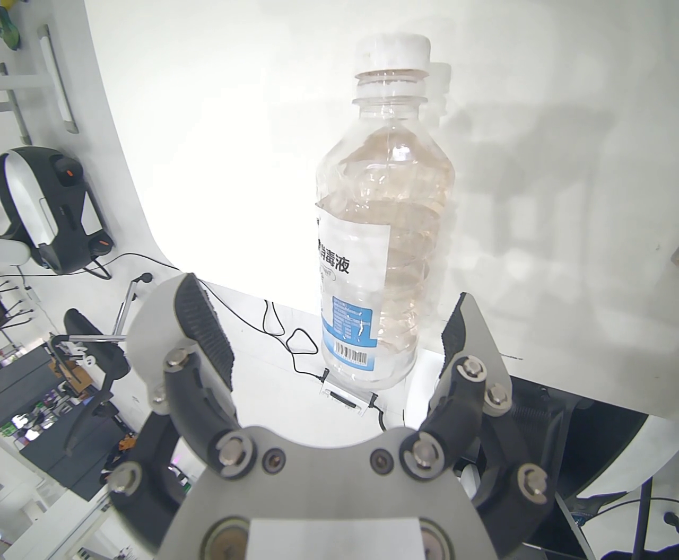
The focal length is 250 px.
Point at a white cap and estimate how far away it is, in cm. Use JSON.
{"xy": [385, 51], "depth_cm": 8.0}
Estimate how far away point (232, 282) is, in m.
0.269
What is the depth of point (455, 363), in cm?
8.4
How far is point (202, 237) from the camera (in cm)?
25.2
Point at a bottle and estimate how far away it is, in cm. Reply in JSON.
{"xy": [385, 180], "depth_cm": 9.6}
